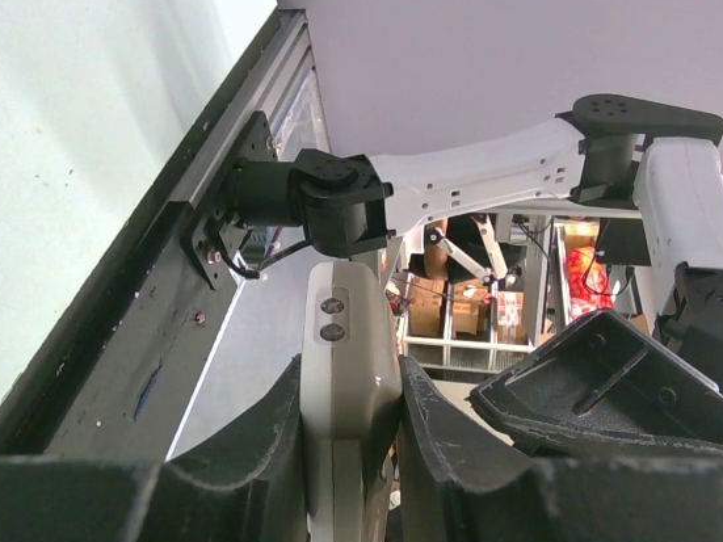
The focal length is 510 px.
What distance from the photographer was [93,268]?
0.33m

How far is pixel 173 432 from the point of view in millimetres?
423

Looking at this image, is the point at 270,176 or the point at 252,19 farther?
the point at 252,19

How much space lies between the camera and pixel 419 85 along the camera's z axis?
28.01 inches

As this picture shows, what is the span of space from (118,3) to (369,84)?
43.0cm

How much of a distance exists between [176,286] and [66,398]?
0.415 feet

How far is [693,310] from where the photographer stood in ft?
0.94

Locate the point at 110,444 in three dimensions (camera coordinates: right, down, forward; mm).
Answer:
(-172, 119, 347)

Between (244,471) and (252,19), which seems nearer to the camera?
(244,471)

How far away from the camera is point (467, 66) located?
678 mm

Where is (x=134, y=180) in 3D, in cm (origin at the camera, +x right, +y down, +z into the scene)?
(-16.2, -6.4, 36.5)

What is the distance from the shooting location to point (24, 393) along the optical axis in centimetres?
28.4

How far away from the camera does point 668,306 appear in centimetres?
32.1

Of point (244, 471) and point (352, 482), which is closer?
point (244, 471)

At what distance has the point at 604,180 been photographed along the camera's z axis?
47.1 centimetres

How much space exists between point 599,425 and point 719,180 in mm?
331

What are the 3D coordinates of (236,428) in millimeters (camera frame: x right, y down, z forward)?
(-21, 27, 87)

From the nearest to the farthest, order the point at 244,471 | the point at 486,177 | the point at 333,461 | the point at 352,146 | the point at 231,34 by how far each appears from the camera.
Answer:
the point at 244,471 < the point at 333,461 < the point at 486,177 < the point at 231,34 < the point at 352,146

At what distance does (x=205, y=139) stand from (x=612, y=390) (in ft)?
1.29

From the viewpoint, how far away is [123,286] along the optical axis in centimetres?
36.4

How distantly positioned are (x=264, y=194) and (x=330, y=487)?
0.39 meters

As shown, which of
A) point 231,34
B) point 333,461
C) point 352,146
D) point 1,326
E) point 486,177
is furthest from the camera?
point 352,146

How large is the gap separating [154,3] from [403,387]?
38.1 centimetres
